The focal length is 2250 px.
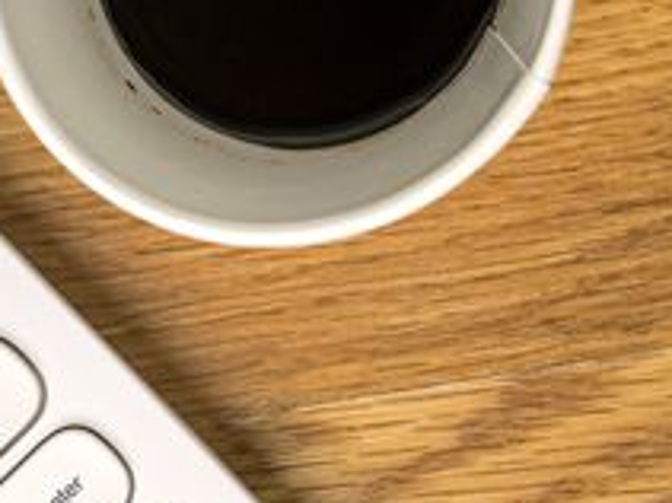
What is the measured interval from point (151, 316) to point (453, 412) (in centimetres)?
7

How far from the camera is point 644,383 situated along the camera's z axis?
0.50m

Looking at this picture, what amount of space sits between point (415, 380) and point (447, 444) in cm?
2

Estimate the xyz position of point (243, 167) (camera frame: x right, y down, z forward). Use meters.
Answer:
(-0.02, -0.02, 0.46)

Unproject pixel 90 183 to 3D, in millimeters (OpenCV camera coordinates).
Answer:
(-47, -13, 427)

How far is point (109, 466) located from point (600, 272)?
116 millimetres

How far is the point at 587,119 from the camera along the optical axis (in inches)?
19.4

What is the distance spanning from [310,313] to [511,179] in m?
0.05

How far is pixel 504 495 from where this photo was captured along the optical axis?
50 cm

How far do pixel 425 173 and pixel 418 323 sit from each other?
3.1 inches

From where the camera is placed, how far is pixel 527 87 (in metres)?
0.41

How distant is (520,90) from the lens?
41 centimetres

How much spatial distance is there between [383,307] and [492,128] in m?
0.09

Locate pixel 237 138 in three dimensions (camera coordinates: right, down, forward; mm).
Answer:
(-20, -23, 464)

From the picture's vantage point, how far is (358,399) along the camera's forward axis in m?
0.50

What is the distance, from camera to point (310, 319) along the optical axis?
0.50 m

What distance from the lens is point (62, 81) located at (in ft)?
1.45

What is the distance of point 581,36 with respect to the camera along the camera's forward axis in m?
0.49
